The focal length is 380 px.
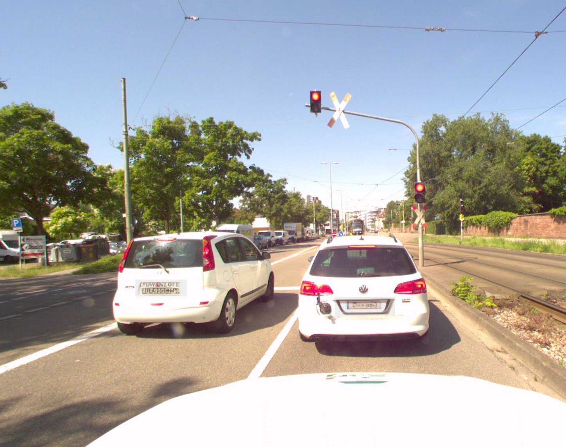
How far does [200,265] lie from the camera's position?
585 centimetres

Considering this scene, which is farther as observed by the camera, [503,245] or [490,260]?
[503,245]

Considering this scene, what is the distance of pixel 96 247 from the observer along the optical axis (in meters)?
31.3

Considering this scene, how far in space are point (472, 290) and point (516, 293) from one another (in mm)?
883

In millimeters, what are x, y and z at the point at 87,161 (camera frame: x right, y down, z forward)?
(-11464, -3717, 25886)

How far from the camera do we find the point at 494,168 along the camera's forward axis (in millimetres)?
44529

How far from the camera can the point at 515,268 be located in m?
10.7

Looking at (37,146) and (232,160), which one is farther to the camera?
(232,160)

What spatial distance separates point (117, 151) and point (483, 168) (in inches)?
1648

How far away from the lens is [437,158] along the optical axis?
51.7 metres

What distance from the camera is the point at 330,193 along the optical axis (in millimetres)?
48884

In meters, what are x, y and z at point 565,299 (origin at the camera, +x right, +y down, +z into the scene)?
(5.69, 1.51, 6.76)

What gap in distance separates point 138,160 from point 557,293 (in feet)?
75.4

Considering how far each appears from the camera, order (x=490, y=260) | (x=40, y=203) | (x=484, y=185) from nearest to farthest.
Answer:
(x=490, y=260)
(x=40, y=203)
(x=484, y=185)

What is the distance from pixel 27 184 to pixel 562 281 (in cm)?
2899

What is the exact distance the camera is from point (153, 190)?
24.2 m

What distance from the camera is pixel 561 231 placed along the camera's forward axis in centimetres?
2397

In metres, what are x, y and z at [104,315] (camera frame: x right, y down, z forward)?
(-3.31, 1.75, 8.10)

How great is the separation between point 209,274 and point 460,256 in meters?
13.8

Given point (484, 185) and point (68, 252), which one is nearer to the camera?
point (68, 252)

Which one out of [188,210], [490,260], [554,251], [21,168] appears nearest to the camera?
[490,260]

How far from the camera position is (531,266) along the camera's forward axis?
10.9 metres

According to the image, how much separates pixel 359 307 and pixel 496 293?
4.11m
